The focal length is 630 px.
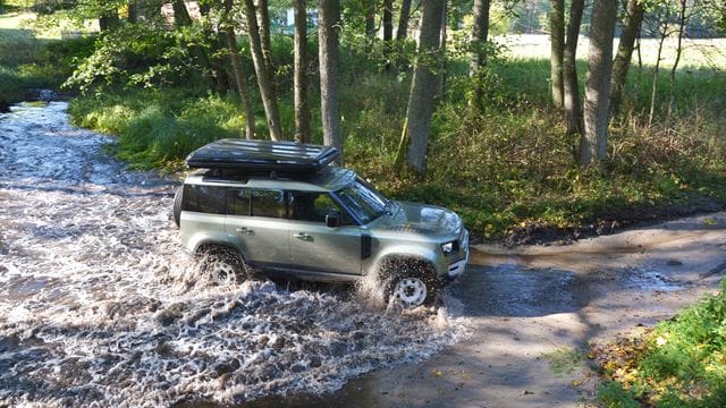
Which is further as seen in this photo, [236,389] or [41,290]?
[41,290]

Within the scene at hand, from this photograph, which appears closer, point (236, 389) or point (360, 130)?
point (236, 389)

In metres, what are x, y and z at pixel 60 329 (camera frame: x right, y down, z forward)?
(-4.34, 1.80, 9.02)

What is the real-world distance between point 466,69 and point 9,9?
39.6 meters

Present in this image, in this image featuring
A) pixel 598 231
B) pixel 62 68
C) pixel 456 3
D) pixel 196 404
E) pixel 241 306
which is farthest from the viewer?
pixel 62 68

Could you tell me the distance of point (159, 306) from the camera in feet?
31.7

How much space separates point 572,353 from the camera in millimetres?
8008

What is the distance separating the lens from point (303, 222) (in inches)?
372

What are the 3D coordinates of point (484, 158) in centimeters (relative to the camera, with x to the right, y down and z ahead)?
(281, -106, 1447)

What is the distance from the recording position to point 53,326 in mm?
9078

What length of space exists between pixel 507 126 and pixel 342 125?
4.46 metres

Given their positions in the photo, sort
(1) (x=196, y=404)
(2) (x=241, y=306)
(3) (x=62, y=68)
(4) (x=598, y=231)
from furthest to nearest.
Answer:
1. (3) (x=62, y=68)
2. (4) (x=598, y=231)
3. (2) (x=241, y=306)
4. (1) (x=196, y=404)

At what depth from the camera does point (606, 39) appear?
13.4m

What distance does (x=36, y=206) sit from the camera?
48.1ft

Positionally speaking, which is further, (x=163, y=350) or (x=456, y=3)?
(x=456, y=3)

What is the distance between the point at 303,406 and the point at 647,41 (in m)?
33.1

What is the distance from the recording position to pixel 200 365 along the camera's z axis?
8.06 meters

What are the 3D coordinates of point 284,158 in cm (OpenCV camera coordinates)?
(-122, -71, 970)

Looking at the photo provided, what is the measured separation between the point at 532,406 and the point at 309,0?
548 inches

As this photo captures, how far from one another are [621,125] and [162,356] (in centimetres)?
1224

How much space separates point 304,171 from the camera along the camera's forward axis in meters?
9.53

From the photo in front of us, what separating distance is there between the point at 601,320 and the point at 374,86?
11.7m

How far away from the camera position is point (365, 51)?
12.9 meters
